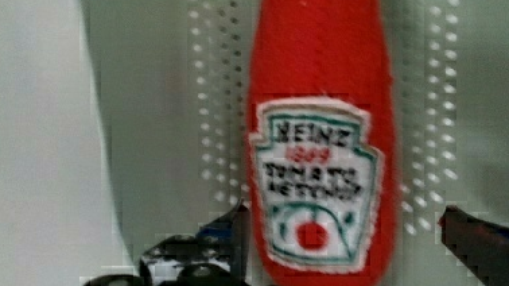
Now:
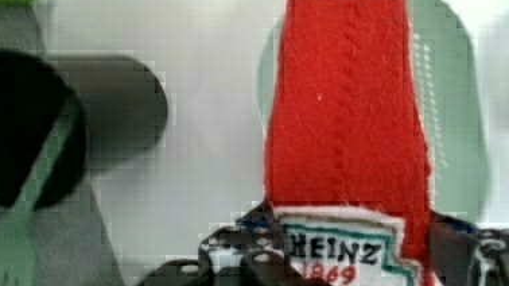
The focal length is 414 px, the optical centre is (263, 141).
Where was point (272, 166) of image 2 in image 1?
moved
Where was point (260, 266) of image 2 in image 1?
on the gripper
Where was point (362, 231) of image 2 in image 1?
moved
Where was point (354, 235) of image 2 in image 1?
moved
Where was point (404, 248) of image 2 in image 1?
moved
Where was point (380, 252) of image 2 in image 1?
moved
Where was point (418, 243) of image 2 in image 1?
moved
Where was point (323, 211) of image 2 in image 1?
moved
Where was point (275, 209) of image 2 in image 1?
moved
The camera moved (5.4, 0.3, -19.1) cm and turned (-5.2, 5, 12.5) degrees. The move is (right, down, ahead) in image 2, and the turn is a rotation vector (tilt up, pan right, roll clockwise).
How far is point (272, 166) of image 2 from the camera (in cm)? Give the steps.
Match in image 1: it moved, so can't triangulate
Depth ≈ 14.6 cm
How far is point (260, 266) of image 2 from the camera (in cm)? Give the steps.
Match in image 1: it moves with the camera, so can't triangulate
Depth ≈ 10.6 cm
